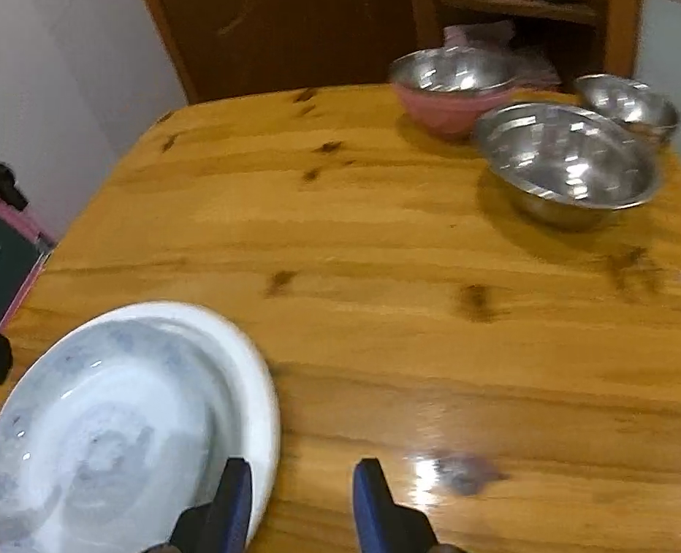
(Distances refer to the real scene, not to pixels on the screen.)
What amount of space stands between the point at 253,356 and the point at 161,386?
0.063 meters

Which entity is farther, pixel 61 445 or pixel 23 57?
pixel 23 57

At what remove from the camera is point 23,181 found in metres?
0.896

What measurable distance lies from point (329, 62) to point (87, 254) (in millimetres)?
1246

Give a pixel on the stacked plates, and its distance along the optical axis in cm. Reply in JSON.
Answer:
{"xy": [125, 437], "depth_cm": 24.0}

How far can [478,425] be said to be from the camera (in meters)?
0.228

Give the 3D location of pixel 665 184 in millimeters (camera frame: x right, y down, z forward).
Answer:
(313, -104, 345)

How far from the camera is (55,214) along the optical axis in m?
1.014

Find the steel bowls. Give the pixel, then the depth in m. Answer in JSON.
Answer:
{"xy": [567, 163], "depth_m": 0.347}

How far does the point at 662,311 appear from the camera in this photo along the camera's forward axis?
0.837ft

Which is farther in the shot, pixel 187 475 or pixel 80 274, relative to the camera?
pixel 80 274

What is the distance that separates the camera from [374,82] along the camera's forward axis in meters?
1.438

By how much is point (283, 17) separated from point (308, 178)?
3.895 ft

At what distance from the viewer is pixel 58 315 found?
353 millimetres

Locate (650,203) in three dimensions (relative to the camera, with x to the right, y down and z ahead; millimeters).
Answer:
(276, -78, 328)

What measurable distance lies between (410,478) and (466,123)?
12.19 inches

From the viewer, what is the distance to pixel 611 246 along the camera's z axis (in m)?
0.301

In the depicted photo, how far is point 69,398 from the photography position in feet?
0.869

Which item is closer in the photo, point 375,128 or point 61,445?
point 61,445
